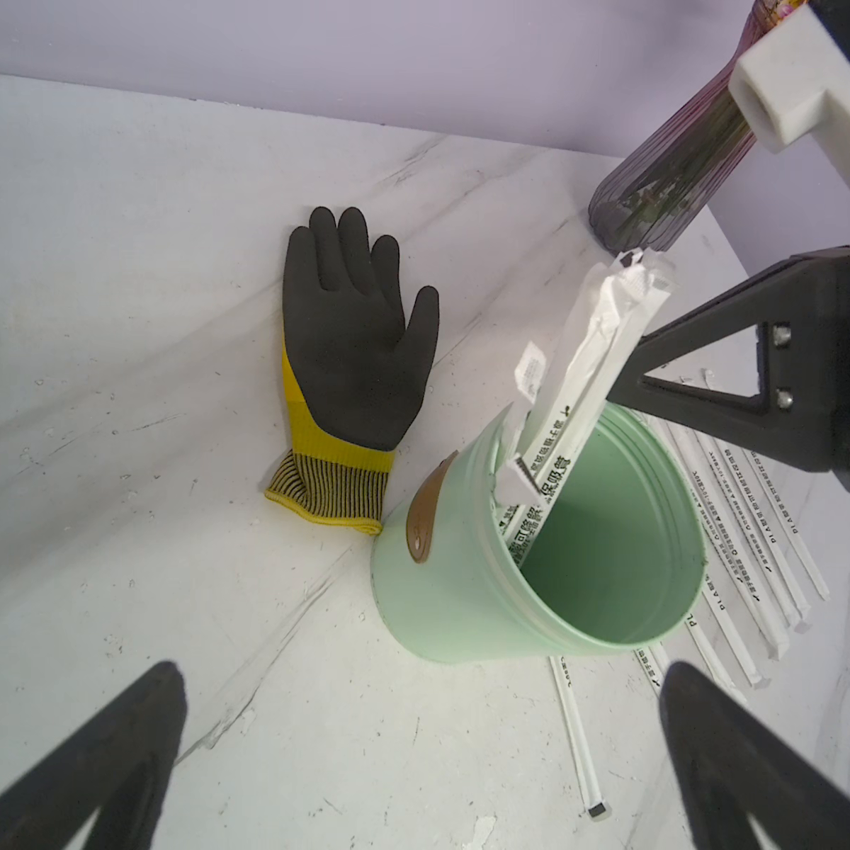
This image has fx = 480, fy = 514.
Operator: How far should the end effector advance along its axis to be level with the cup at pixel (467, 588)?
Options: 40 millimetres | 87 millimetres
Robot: 87 millimetres
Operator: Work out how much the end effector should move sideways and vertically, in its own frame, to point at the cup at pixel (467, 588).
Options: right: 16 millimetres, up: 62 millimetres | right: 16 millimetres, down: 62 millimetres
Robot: right: 16 millimetres, down: 62 millimetres
